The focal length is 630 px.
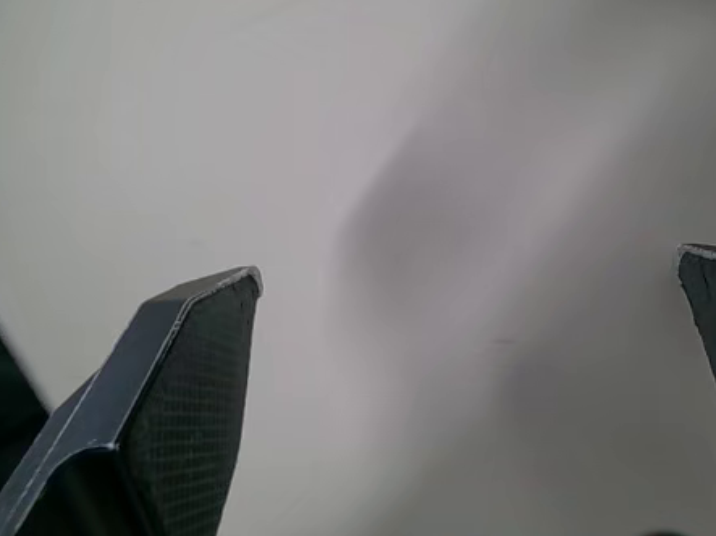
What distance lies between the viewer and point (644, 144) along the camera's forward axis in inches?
4.12

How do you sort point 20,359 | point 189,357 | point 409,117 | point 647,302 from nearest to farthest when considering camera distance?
point 189,357 → point 647,302 → point 409,117 → point 20,359

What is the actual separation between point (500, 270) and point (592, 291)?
0.058ft

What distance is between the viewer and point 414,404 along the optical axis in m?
0.121

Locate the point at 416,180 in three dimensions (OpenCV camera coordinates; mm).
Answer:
(12, -18, 128)

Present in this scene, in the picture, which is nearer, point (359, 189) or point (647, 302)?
point (647, 302)

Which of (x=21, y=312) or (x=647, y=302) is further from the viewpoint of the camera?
(x=21, y=312)

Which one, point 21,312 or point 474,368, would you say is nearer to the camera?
point 474,368

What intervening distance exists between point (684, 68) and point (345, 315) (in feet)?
0.258

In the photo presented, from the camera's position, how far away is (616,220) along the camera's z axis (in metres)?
0.105

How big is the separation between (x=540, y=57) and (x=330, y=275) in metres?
0.061

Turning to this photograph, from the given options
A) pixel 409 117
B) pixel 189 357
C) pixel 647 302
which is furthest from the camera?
pixel 409 117

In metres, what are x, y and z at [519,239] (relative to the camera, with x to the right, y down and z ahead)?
(0.030, -0.005, 0.115)

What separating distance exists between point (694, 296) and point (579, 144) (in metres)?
0.034

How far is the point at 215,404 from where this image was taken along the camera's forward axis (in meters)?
0.083

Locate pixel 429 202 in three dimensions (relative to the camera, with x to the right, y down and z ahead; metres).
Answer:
(0.014, -0.013, 0.126)

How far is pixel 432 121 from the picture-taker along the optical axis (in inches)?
5.01

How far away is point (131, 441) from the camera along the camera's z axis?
0.208ft

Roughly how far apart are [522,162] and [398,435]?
0.187ft

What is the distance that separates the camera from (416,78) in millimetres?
130

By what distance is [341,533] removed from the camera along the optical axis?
122 mm

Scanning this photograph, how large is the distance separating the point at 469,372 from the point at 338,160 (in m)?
0.054

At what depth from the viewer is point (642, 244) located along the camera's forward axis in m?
0.102
